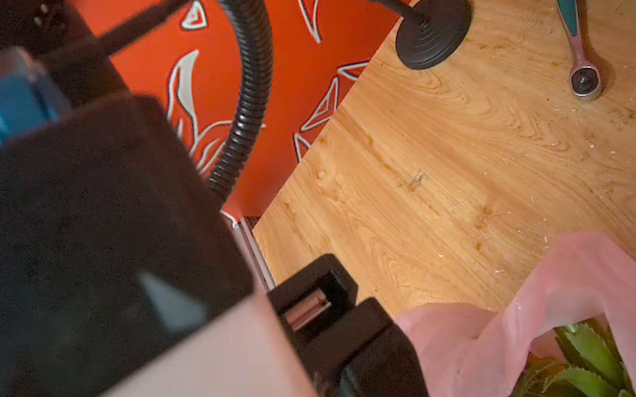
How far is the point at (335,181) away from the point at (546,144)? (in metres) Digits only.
0.301

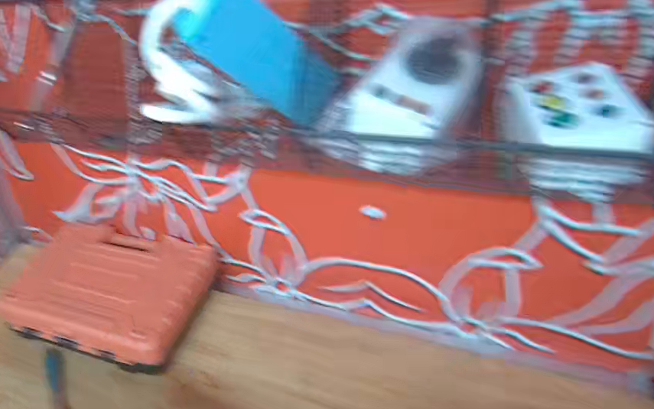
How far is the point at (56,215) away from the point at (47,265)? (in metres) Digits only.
0.161

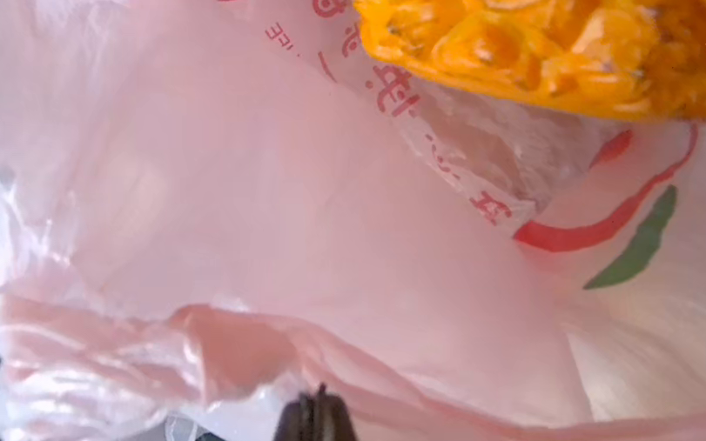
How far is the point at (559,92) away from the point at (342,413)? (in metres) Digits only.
0.072

